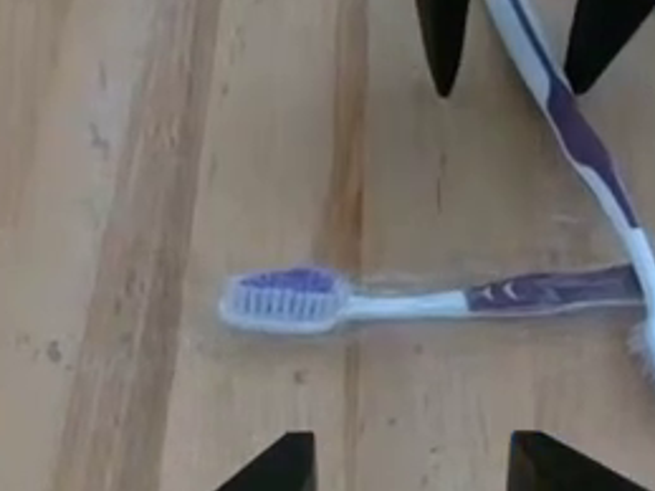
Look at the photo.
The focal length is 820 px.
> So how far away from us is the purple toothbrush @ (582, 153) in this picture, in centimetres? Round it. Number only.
25
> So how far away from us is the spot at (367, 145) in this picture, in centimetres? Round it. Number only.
25
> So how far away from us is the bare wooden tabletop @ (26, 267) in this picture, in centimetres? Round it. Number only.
22
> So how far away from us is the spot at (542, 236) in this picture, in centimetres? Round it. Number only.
24
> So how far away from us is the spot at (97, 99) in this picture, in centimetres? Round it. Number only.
25
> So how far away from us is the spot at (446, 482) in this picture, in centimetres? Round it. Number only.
20
